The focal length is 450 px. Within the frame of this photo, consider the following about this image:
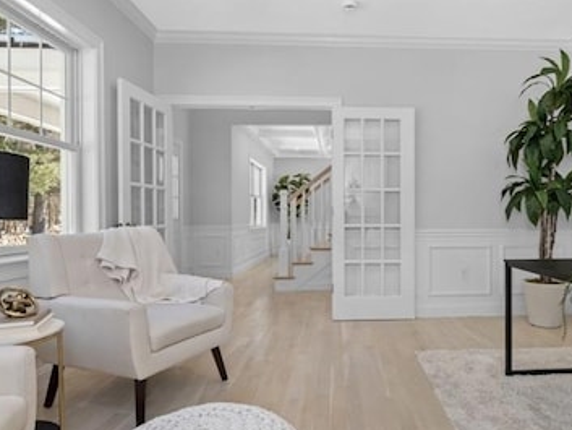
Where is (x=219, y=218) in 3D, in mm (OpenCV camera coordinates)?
(-899, 46, 6782)

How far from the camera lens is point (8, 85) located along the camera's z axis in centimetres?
280

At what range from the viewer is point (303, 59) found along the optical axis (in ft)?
13.5

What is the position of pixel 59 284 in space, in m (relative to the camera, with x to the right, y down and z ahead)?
(-1.08, 0.34, 2.43)

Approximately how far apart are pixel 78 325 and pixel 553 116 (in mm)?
3750

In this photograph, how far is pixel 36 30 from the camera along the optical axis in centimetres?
298

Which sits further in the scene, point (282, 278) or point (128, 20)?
point (282, 278)

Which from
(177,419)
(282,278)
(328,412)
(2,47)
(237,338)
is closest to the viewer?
(177,419)

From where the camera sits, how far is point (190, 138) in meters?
6.79

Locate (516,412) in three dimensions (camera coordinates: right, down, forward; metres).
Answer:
(1.09, 0.94, 1.96)

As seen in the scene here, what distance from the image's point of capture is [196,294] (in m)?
2.75

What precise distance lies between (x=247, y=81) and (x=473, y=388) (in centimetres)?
316

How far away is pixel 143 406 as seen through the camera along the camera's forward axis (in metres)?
2.12

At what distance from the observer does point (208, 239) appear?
22.2ft

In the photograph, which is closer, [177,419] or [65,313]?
[177,419]

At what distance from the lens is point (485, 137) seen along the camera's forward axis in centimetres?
392

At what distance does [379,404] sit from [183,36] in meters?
3.51

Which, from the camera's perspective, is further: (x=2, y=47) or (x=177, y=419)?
(x=2, y=47)

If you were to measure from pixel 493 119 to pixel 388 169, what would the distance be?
110 cm

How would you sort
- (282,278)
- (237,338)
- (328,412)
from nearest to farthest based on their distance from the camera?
(328,412), (237,338), (282,278)

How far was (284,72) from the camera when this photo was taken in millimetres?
4142

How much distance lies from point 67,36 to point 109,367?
218 cm

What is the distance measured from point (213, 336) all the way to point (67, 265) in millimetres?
820
